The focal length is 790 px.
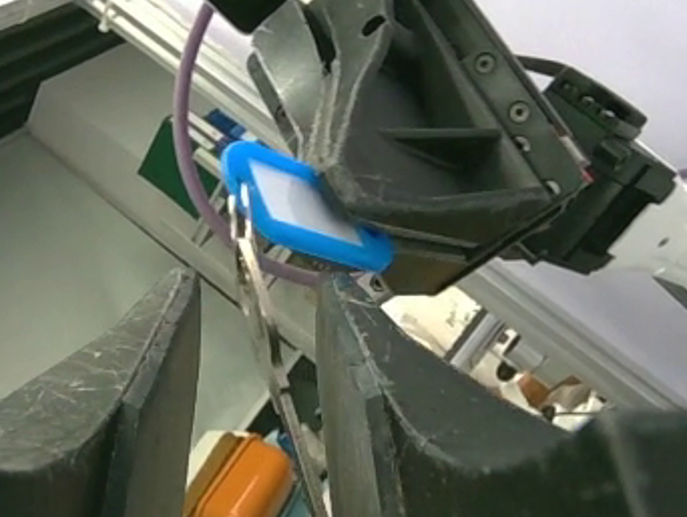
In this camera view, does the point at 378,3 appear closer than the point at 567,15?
Yes

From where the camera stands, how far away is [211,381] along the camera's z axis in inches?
122.27

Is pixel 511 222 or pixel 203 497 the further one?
pixel 203 497

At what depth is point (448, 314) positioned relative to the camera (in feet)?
5.342

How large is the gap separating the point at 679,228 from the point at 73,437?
40.3 cm

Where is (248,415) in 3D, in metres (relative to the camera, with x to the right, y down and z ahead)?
(-0.372, 0.596, 3.081)

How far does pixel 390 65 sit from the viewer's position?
22.2cm

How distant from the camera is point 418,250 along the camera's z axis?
0.191 metres

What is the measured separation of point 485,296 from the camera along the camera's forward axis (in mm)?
720

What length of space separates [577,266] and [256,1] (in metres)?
0.208

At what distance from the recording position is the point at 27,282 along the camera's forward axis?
3262mm

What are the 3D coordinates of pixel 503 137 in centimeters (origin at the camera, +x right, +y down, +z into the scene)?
(4.3, -3.3, 21.9)

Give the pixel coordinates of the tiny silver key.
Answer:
[282,381]

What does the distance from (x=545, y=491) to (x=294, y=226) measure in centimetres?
10.0

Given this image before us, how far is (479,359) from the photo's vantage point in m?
0.976

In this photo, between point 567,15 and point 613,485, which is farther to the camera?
point 567,15

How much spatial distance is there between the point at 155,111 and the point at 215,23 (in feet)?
10.294

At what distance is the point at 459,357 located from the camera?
93.4cm
